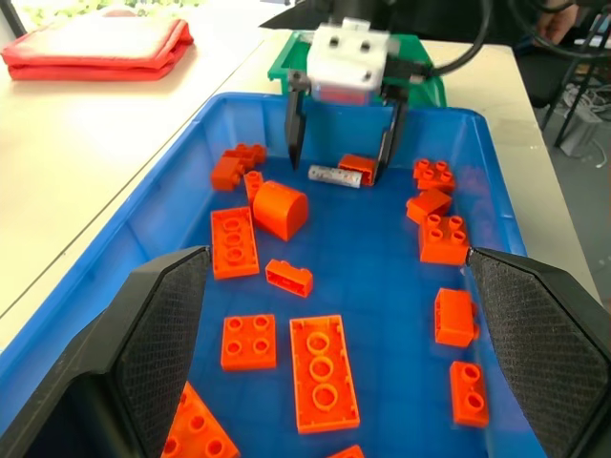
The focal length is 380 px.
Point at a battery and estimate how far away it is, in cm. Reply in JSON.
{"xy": [335, 175], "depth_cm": 31.1}
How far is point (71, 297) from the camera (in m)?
0.177
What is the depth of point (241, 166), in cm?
32.0
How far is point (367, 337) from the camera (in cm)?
21.9
